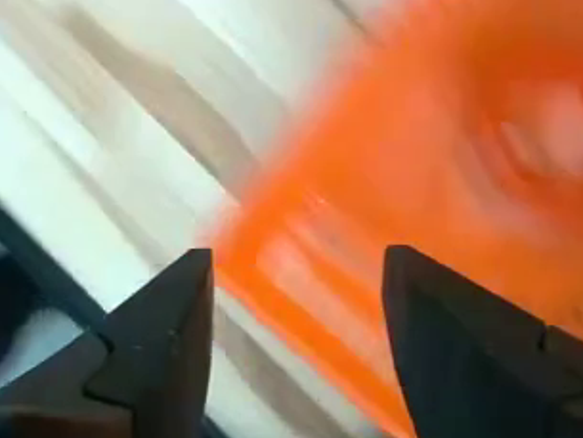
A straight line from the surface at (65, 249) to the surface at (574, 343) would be 25 centimeters long.
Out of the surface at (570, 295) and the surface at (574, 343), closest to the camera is the surface at (574, 343).
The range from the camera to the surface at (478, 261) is 22 centimeters.
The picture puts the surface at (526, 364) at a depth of 7 centimeters.
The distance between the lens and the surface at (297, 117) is 22 centimeters.
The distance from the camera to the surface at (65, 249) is 28 centimeters.
